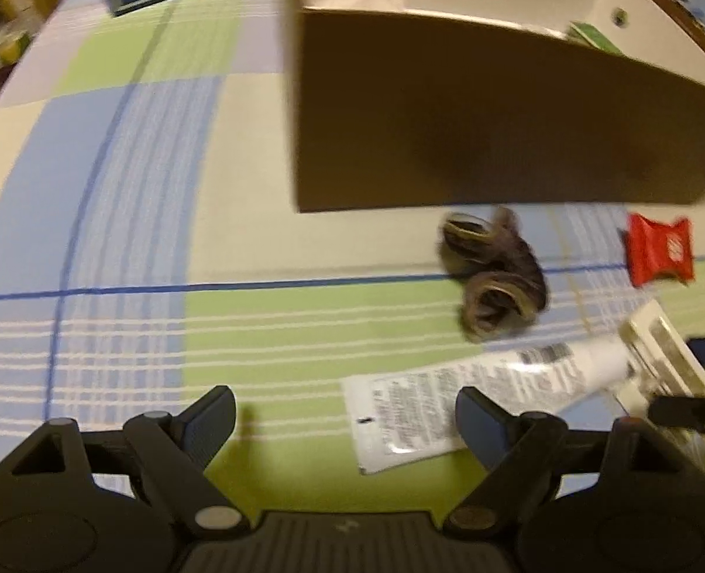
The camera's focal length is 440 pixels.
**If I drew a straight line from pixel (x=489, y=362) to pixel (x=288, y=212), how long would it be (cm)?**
About 13cm apart.

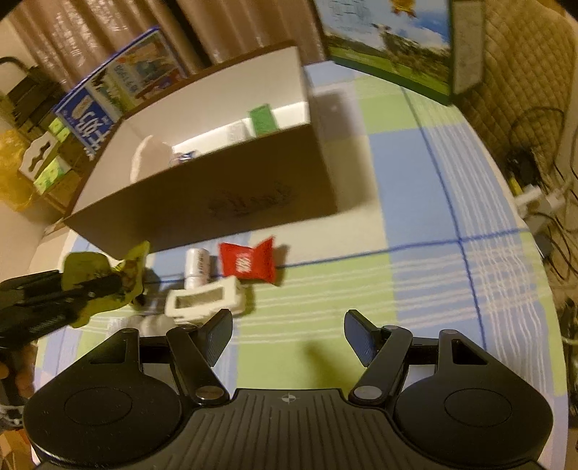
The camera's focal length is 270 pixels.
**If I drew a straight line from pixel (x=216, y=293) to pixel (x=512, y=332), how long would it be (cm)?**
About 28cm apart.

